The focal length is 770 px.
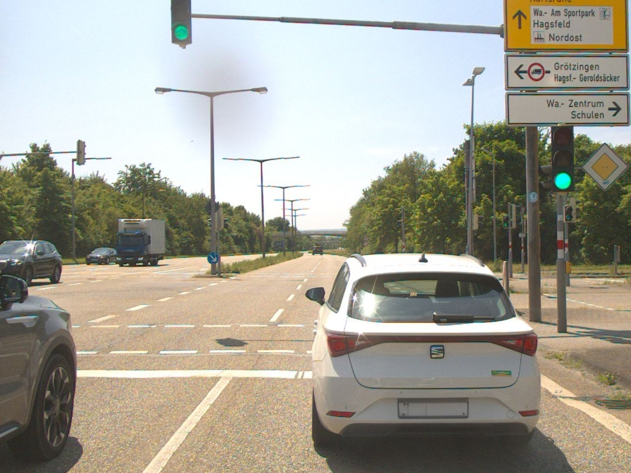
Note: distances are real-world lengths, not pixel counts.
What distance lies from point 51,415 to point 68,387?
0.95ft

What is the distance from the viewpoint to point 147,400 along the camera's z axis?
25.6 ft

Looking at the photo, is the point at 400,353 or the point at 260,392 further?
the point at 260,392

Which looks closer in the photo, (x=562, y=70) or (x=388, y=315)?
(x=388, y=315)

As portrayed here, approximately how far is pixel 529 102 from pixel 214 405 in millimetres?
10260

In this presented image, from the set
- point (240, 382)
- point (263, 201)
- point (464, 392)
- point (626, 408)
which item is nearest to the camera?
point (464, 392)

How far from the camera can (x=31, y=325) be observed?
17.1ft

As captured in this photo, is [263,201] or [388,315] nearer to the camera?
[388,315]

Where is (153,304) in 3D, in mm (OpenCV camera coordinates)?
(-4277, 1716, 20611)

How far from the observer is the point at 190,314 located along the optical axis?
17431mm

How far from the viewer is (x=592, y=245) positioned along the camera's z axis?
188 ft

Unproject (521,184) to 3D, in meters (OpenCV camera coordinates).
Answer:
(16.09, -3.91, 59.32)

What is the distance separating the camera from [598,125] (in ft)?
50.3

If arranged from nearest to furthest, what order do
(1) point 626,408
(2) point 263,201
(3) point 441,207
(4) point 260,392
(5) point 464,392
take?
(5) point 464,392 → (1) point 626,408 → (4) point 260,392 → (3) point 441,207 → (2) point 263,201

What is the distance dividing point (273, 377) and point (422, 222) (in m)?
56.4

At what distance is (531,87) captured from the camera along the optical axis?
15281mm

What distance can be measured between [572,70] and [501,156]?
45.2m

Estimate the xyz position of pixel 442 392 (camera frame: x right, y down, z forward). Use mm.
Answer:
(820, 960, 4900)

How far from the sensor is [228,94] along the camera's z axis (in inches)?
1549

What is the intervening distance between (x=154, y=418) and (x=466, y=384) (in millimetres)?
3204

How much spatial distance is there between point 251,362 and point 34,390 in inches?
202

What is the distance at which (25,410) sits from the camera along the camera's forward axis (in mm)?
5044

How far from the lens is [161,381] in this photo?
8.81 m
